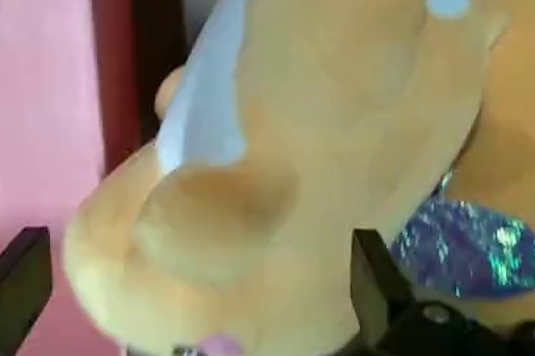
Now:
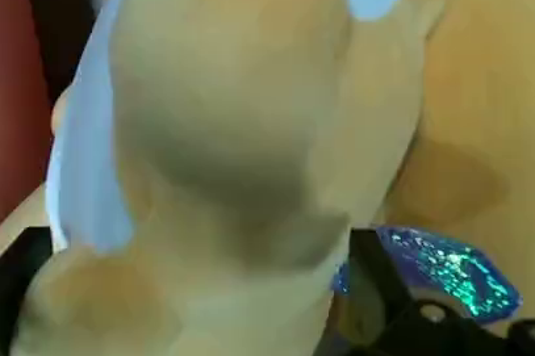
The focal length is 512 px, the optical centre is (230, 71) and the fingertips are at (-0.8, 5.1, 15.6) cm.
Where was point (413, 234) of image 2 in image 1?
[466, 208]
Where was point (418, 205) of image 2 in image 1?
[473, 180]
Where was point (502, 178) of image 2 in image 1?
out of view
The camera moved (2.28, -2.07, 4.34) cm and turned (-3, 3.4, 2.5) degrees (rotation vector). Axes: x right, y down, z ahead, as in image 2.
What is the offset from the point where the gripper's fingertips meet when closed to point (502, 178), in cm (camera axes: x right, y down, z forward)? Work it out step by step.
Same point in image 1: out of view, so can't triangulate
Depth ≈ 17.8 cm
Right of the camera = (x − centre x) × depth ÷ focal length = (502 − 230) × 17.8 ÷ 512 = 9.5 cm
Down from the camera = (y − centre y) × depth ÷ focal length = (178 − 71) × 17.8 ÷ 512 = 3.7 cm
Offset = (right, down, depth) − fingertips = (9.5, 3.7, 17.8) − (-0.8, 5.1, 15.6) = (10.3, -1.4, 2.2) cm
Would the fingertips close on that exact spot? no
